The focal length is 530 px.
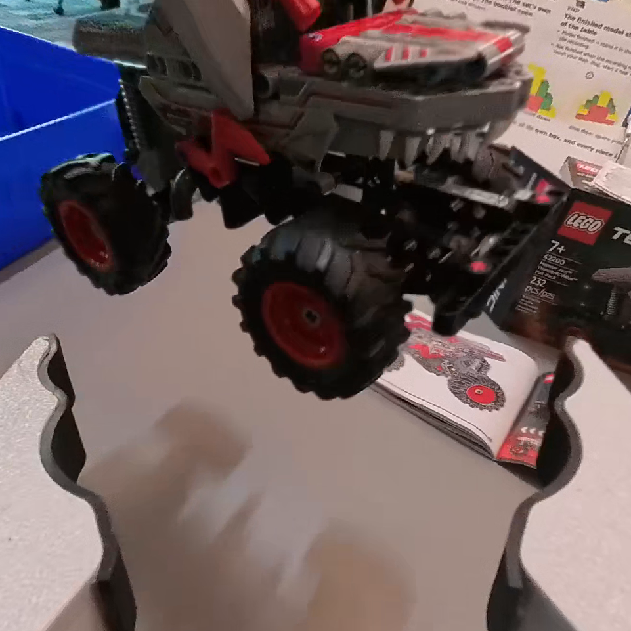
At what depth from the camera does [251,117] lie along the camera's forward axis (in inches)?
6.59

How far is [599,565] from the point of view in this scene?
67mm

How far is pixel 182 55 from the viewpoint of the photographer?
17.3 cm

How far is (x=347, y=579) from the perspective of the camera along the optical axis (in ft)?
0.880

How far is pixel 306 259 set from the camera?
5.76 inches

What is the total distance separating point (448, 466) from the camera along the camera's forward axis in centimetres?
35.1

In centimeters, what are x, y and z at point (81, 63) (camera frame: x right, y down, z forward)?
(-24.3, -25.4, 57.4)

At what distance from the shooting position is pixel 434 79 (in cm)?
13.9

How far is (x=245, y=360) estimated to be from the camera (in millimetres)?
396

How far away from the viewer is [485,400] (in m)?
0.396
